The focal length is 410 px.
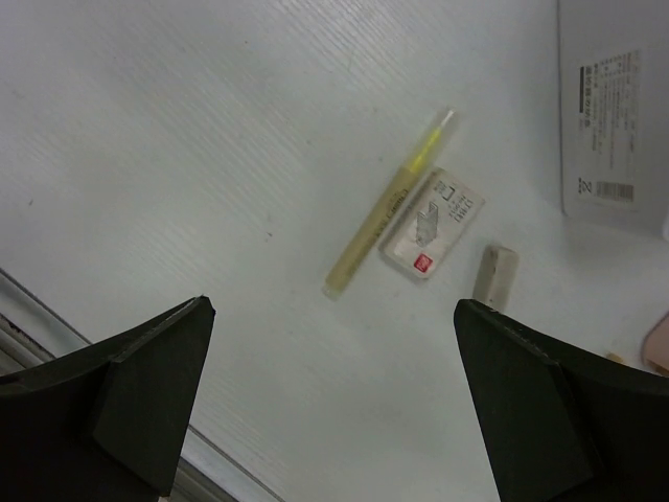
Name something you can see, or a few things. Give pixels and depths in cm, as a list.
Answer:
- yellow pen [387,214]: 22.1 cm
- white labelled eraser [432,223]: 21.5 cm
- tan eraser [494,274]: 21.9 cm

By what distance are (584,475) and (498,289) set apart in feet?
0.509

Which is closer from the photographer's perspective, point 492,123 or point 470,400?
point 492,123

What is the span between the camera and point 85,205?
223 mm

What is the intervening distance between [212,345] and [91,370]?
0.165 meters

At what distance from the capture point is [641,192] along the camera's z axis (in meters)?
0.170

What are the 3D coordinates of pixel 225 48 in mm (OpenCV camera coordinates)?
(-54, -103, 210)

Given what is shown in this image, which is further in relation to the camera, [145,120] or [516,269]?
[516,269]

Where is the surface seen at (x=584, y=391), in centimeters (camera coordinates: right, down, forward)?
(4.5, 2.5, 7.2)

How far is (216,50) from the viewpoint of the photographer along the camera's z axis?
0.210 metres

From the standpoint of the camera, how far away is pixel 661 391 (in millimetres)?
63

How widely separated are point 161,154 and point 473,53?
0.173 metres

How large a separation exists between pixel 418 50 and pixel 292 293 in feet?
0.483

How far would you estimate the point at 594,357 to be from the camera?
0.089 meters

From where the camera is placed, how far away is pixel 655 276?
0.241m

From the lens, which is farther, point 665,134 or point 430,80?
point 430,80

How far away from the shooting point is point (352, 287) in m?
0.237

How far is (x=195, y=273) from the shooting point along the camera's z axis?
9.15 inches
